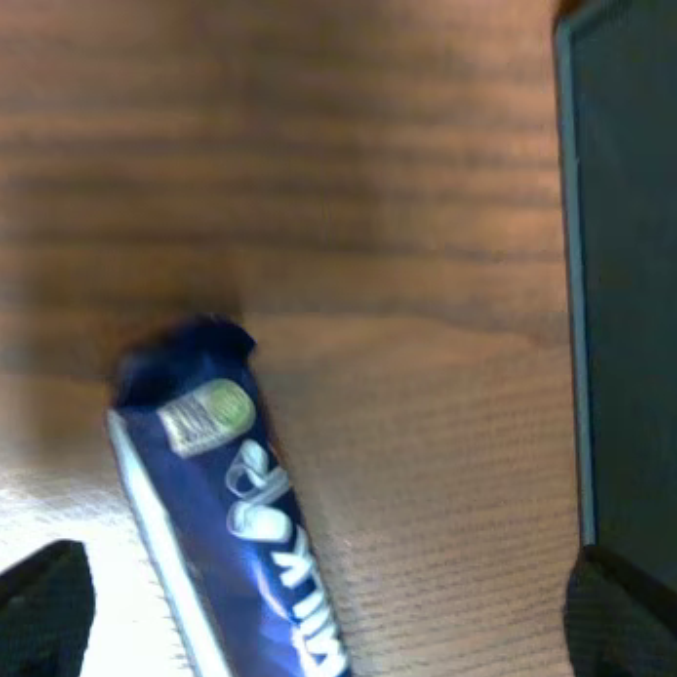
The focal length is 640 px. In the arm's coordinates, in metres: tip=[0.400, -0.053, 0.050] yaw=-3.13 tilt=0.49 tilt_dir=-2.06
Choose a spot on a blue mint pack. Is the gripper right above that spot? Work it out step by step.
Blue mint pack: pixel (209, 490)
Spot straight below the gripper: (278, 513)
Error right in the picture ≈ -0.013 m
Error up in the picture ≈ 0.005 m
Picture right, in the arm's axes = (cos(yaw), sin(yaw)) = (cos(-3.13), sin(-3.13)) = (-1.000, -0.012)
Picture up, in the arm's axes = (-sin(yaw), cos(yaw)) = (0.012, -1.000)
Move = error right · picture right + error up · picture up = -0.013 · (-1.000, -0.012) + 0.005 · (0.012, -1.000) = (0.013, -0.005) m
Goal = tip + move = (0.400, -0.053) + (0.013, -0.005) = (0.413, -0.058) m
Length of the move = √(0.013² + (-0.005)²) = 0.014 m
Lined up (within 0.02 m)? 0.014 < 0.02, so yes
